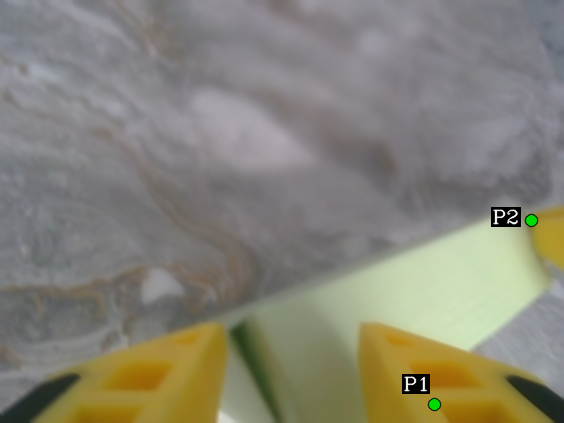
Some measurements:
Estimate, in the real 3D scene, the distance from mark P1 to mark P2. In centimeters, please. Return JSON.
{"result_cm": 16.4}
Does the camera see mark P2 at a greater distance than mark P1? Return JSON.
{"result": true}
